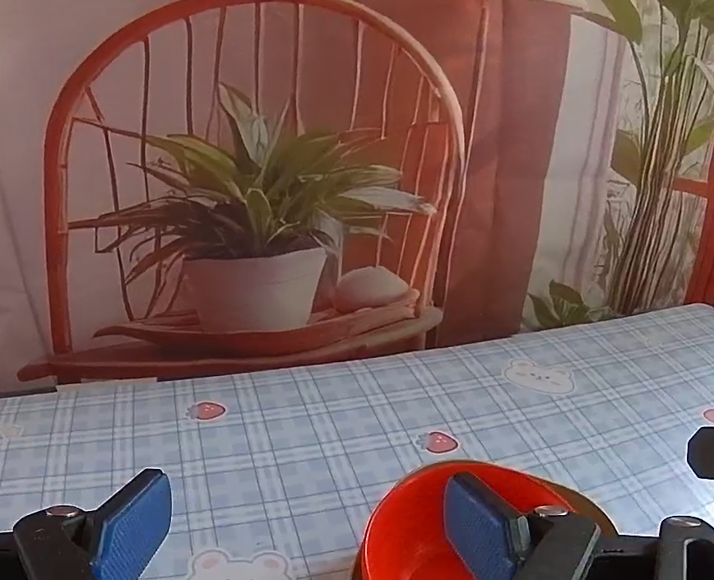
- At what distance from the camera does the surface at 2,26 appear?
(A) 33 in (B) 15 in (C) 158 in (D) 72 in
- B
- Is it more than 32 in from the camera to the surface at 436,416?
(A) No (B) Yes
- A
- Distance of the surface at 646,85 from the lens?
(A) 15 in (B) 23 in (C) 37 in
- B
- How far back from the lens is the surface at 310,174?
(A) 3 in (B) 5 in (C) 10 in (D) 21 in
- D
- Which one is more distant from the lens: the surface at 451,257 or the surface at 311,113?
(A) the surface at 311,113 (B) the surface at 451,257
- B
